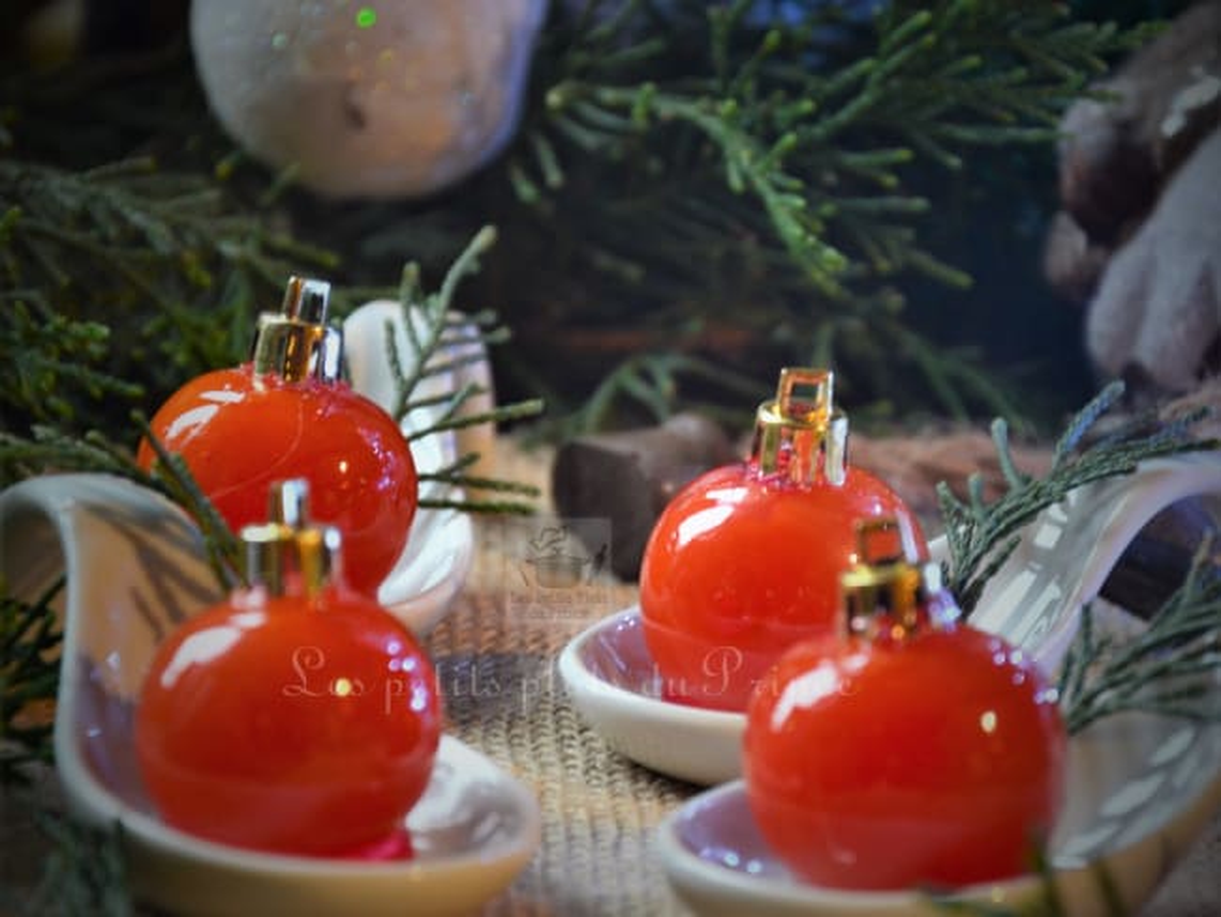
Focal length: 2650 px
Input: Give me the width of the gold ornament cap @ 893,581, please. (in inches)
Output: 0.3 in.
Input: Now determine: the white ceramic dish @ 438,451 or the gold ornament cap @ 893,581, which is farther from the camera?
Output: The white ceramic dish.
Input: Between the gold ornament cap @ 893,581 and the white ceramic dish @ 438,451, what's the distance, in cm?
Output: 10.5 cm.
